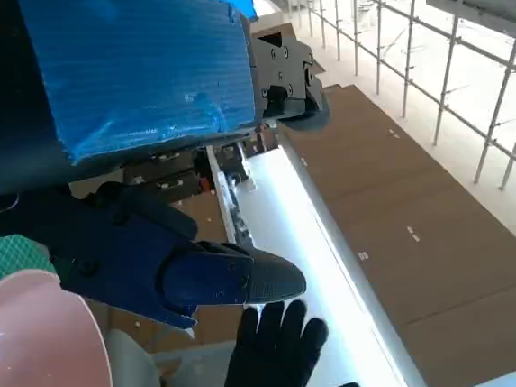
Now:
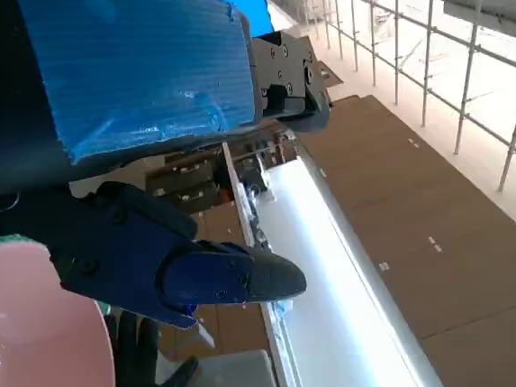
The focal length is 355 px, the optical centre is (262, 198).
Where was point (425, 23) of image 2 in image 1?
[407, 13]
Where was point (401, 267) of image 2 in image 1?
[380, 256]
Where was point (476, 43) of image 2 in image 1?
[457, 35]
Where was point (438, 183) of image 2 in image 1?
[417, 174]
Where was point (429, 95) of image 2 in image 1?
[409, 86]
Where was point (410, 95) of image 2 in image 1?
[391, 85]
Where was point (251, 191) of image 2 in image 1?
[232, 180]
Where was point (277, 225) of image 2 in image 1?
[258, 215]
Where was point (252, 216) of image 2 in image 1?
[233, 205]
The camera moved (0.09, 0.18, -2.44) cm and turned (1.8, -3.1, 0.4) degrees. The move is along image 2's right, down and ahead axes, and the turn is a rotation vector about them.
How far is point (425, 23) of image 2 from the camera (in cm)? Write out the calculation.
Same point in image 1: (407, 13)
Lens distortion: small
Without the rotation = (407, 13) rotated by (-1.8, 3.1, -0.4) degrees = (426, 22)
Shift in x = 426 - 425 = 1 px, too small to triangulate
Estimated depth ≈ 320.6 cm
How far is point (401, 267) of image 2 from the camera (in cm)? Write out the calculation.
Same point in image 1: (380, 256)
Lens distortion: small
Without the rotation = (380, 256) rotated by (-1.8, 3.1, -0.4) degrees = (403, 268)
Shift in x = 403 - 401 = 2 px, too small to triangulate
Estimated depth ≈ 196.3 cm
